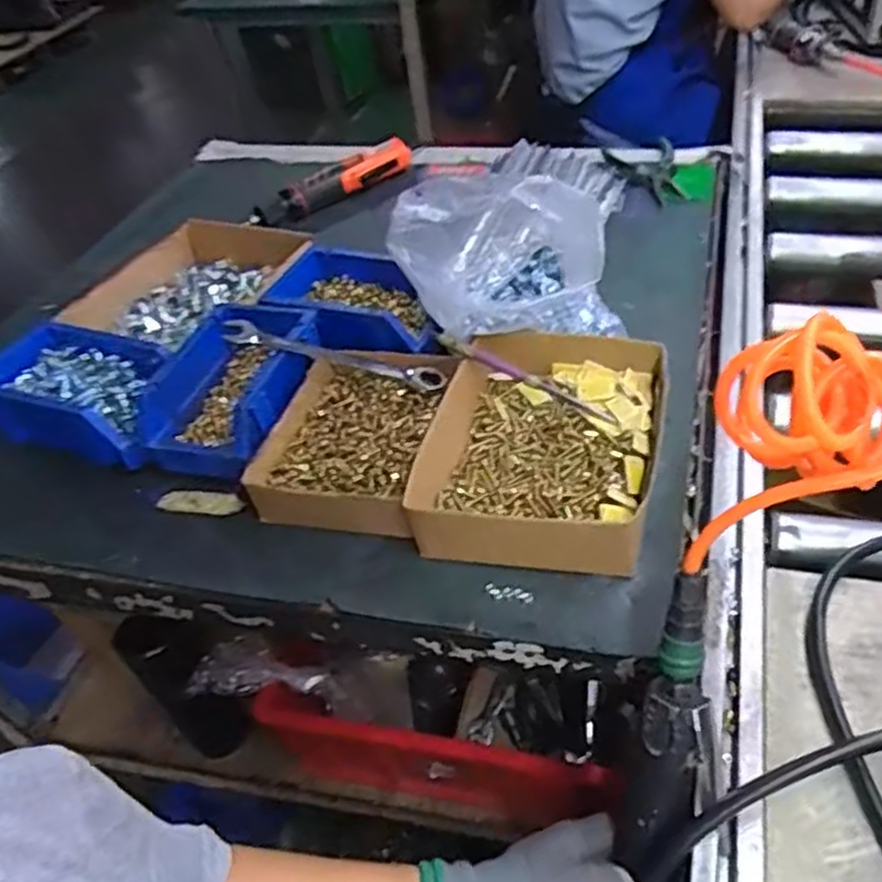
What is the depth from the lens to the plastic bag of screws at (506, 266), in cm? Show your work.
Opposite edges: (389, 254), (605, 254)
True size parallel to the image plane ≈ 18.7 cm
Apparent size = 605 - 389 = 216 px
Focal length ≈ 750 px
Depth = focal length × true size / apparent size = 750 × 18.7 / 216 = 64.9 cm
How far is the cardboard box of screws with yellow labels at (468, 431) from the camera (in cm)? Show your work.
Opposite edges: (412, 466), (654, 466)
True size parallel to the image plane ≈ 19.2 cm
Apparent size = 654 - 412 = 242 px
Depth = focal length × true size / apparent size = 750 × 19.2 / 242 = 59.5 cm
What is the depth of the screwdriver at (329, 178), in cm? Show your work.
Opposite edges: (248, 223), (411, 149)
True size parallel to the image plane ≈ 23.1 cm
Apparent size = √((411 - 248)² + (223 - 149)²) = 179 px
Depth = focal length × true size / apparent size = 750 × 23.1 / 179 = 96.8 cm
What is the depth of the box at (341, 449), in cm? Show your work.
Opposite edges: (242, 477), (405, 515)
True size parallel to the image plane ≈ 14.0 cm
Apparent size = √((405 - 242)² + (515 - 477)²) = 167 px
Depth = focal length × true size / apparent size = 750 × 14.0 / 167 = 62.9 cm
